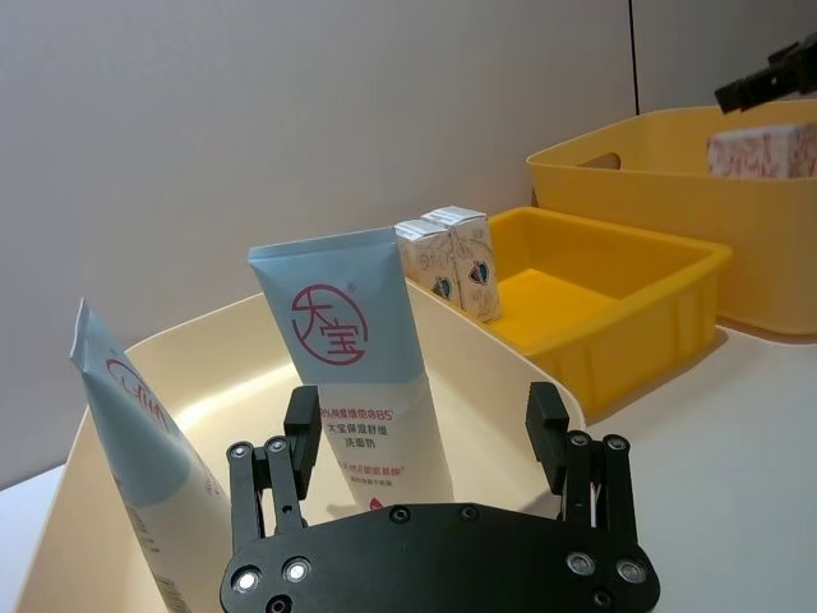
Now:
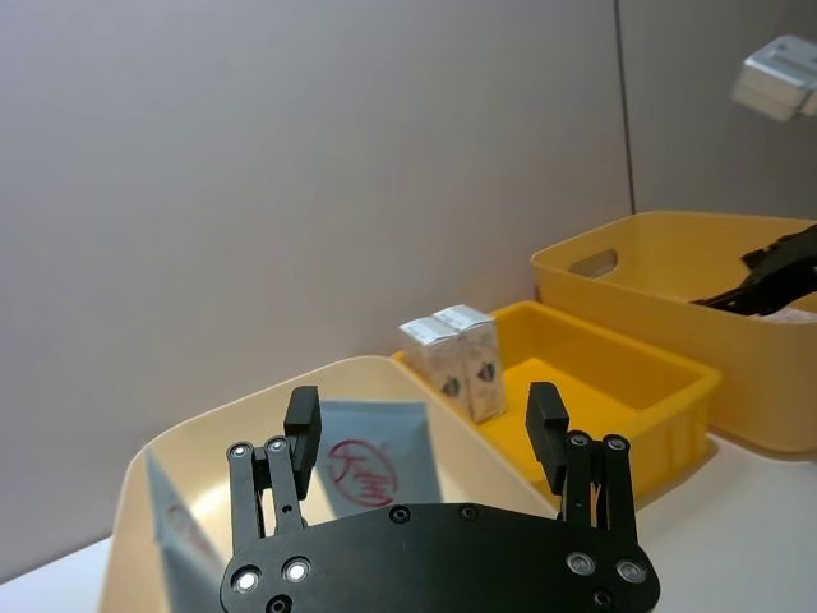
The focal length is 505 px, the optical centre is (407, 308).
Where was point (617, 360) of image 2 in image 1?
[618, 254]
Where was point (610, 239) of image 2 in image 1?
[612, 141]
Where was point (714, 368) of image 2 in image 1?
[723, 244]
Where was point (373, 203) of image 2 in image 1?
[354, 94]
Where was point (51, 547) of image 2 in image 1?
[33, 461]
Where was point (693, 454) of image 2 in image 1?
[701, 341]
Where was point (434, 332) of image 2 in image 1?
[422, 230]
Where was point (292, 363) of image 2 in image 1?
hidden
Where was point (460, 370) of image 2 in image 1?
[450, 271]
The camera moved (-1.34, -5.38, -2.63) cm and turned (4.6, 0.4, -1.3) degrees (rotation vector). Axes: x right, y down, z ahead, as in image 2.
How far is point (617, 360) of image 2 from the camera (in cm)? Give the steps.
Same point in image 1: (618, 254)
Lens distortion: small
Without the rotation = (618, 254) rotated by (-4.6, -0.4, 1.3) degrees = (614, 300)
Parallax in y = 300 - 360 = -60 px
Pixels from centre = 300 - 308 = -8 px
Depth = (focal length × move down - pixels from centre × move ahead) / parallax = (505 × (-5.38) - (-8) × (-2.63)) / (-60) = (-2716.9 - 21.04) / (-60) = -2737.94 / (-60) = 45.6 cm
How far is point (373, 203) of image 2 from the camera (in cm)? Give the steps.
Same point in image 1: (354, 94)
Lens distortion: small
Without the rotation = (354, 94) rotated by (-4.6, -0.4, 1.3) degrees = (356, 139)
Parallax in y = 139 - 203 = -64 px
Pixels from centre = 139 - 308 = -169 px
Depth = (focal length × move down - pixels from centre × move ahead) / parallax = (505 × (-5.38) - (-169) × (-2.63)) / (-64) = (-2716.9 - 444.47) / (-64) = -3161.37 / (-64) = 49.4 cm
